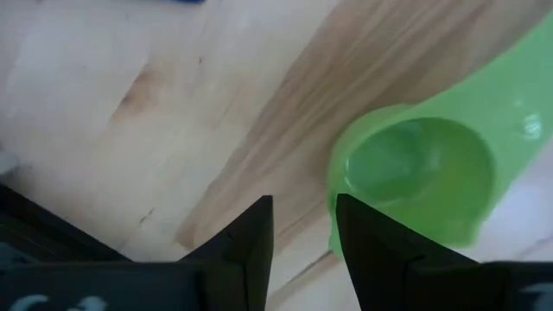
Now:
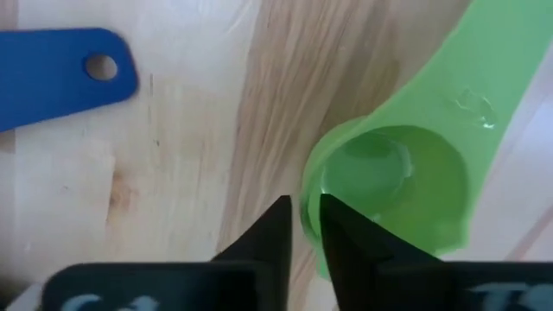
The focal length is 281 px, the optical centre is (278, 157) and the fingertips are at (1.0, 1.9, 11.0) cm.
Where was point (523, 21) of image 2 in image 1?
out of view
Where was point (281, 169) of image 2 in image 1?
[306, 136]
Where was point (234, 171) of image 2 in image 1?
[261, 120]
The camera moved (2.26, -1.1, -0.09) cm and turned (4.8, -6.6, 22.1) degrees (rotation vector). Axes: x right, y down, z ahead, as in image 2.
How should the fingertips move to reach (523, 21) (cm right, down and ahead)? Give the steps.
Match in image 1: out of view, so can't triangulate
Depth by eye ≈ 9.3 cm
Right of the camera = (x − centre x) × depth ÷ focal length = (523 − 278) × 9.3 ÷ 281 = 8.1 cm
Down from the camera = (y − centre y) × depth ÷ focal length = (21 − 157) × 9.3 ÷ 281 = -4.5 cm
From the fingertips = (right, down, depth) − fingertips = (8.1, -4.5, 9.3) − (1.0, 1.9, 11.0) = (7.1, -6.4, -1.7) cm
Would the fingertips close on that exact spot? no
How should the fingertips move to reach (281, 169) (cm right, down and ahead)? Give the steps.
Match in image 1: (306, 136)
Lens distortion: small
Corrected for the turn = (306, 136) rotated by (-4.8, 6.6, -22.1) degrees = (333, 144)
Disparity in x = 333 − 281 = 52 px
Pixels from centre = 333 − 278 = 55 px
Depth = (focal length × move right − pixels from centre × move ahead) ÷ disparity = (281 × 2.26 − 55 × (-0.09)) ÷ 52 = (635.06 − (-4.95)) ÷ 52 = 640.01 ÷ 52 = 12.3 cm
Right of the camera = (x − centre x) × depth ÷ focal length = (281 − 278) × 12.3 ÷ 281 = 0.1 cm
Down from the camera = (y − centre y) × depth ÷ focal length = (169 − 157) × 12.3 ÷ 281 = 0.5 cm
From the fingertips = (right, down, depth) − fingertips = (0.1, 0.5, 12.3) − (1.0, 1.9, 11.0) = (-0.9, -1.4, 1.3) cm
Would the fingertips close on that exact spot? no
